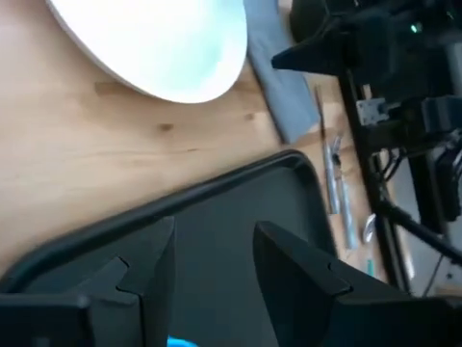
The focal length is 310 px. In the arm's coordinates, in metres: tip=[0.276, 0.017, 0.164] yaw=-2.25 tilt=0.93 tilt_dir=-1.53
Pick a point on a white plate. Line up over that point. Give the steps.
White plate: pixel (168, 44)
Spot straight below the gripper: (40, 237)
Gap right in the picture ≈ 0.112 m
Gap up in the picture ≈ 0.205 m
Picture right, in the arm's axes = (cos(yaw), sin(yaw)) = (cos(-2.25), sin(-2.25)) = (-0.628, -0.778)
Picture up, in the arm's axes = (-sin(yaw), cos(yaw)) = (0.778, -0.628)
Move = gap right × picture right + gap up × picture up = 0.112 × (-0.628, -0.778) + 0.205 × (0.778, -0.628) = (0.089, -0.216) m
Goal = tip + move = (0.276, 0.017) + (0.089, -0.216) = (0.365, -0.199) m
Distance to move = √(0.089² + (-0.216)²) = 0.234 m
Already lined up (within 0.02 m)? 0.234 ≥ 0.02, so no
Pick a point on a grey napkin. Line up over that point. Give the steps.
Grey napkin: pixel (291, 102)
Spot straight below the gripper: (40, 237)
Gap right in the picture ≈ 0.334 m
Gap up in the picture ≈ 0.202 m
Picture right, in the arm's axes = (cos(yaw), sin(yaw)) = (cos(-2.25), sin(-2.25)) = (-0.628, -0.778)
Picture up, in the arm's axes = (-sin(yaw), cos(yaw)) = (0.778, -0.628)
Move = gap right × picture right + gap up × picture up = 0.334 × (-0.628, -0.778) + 0.202 × (0.778, -0.628) = (-0.053, -0.387) m
Goal = tip + move = (0.276, 0.017) + (-0.053, -0.387) = (0.223, -0.370) m
Distance to move = √((-0.053)² + (-0.387)²) = 0.391 m
Already lined up (within 0.02 m)? 0.391 ≥ 0.02, so no
